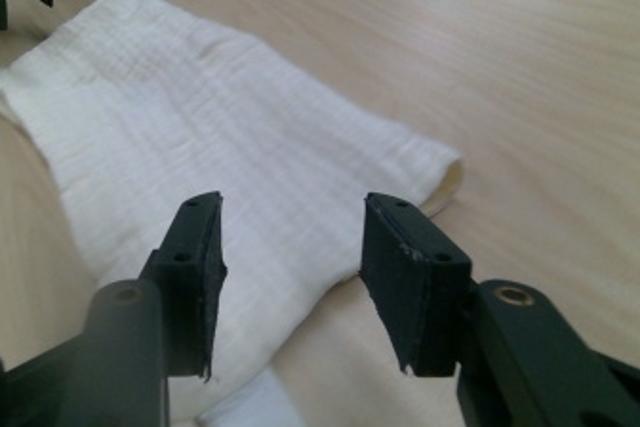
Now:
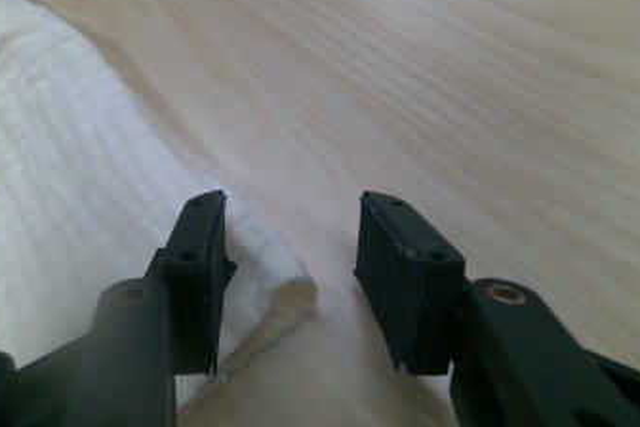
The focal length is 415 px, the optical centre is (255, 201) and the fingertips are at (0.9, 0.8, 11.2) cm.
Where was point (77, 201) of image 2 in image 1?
[282, 134]
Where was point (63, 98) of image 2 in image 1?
[263, 77]
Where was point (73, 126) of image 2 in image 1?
[275, 92]
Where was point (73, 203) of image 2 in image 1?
[279, 136]
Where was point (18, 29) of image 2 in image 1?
[220, 39]
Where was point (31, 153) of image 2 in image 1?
[241, 112]
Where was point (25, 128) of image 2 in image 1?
[233, 99]
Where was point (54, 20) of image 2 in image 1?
[243, 33]
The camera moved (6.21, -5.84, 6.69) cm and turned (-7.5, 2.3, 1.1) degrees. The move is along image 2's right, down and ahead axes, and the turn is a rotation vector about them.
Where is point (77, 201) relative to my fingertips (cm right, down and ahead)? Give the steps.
Same point in image 1: (282, 134)
Lens distortion: small
With the camera's turn undone = (282, 134) rotated by (7.5, -2.3, -1.1) degrees = (264, 77)
Parallax in x = 264 - 77 = 187 px
Pixels from centre = 264 - 255 = 9 px
Depth = (focal length × move right - pixels from centre × move ahead) / parallax = (415 × 6.21 - 9 × 6.69) / 187 = (2577.15 - 60.21) / 187 = 2516.94 / 187 = 13.5 cm
Right of the camera = (x - centre x) × depth / focal length = (77 - 255) × 13.5 / 415 = -5.8 cm
Down from the camera = (y - centre y) × depth / focal length = (201 - 201) × 13.5 / 415 = 0.0 cm
Offset = (right, down, depth) - fingertips = (-5.8, 0.0, 13.5) - (0.9, 0.8, 11.2) = (-6.7, -0.8, 2.3) cm
Between the fingers? no
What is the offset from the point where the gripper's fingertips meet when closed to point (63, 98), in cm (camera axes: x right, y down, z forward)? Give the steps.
Same point in image 1: (263, 77)
Lens distortion: small
With the camera's turn undone = (263, 77) rotated by (7.5, -2.3, -1.1) degrees = (243, 15)
Parallax in x = 243 - 63 = 180 px
Pixels from centre = 243 - 255 = -12 px
Depth = (focal length × move right - pixels from centre × move ahead) / parallax = (415 × 6.21 - (-12) × 6.69) / 180 = (2577.15 - (-80.28)) / 180 = 2657.43 / 180 = 14.8 cm
Right of the camera = (x - centre x) × depth / focal length = (63 - 255) × 14.8 / 415 = -6.8 cm
Down from the camera = (y - centre y) × depth / focal length = (98 - 201) × 14.8 / 415 = -3.7 cm
Offset = (right, down, depth) - fingertips = (-6.8, -3.7, 14.8) - (0.9, 0.8, 11.2) = (-7.7, -4.5, 3.6) cm
Between the fingers? no
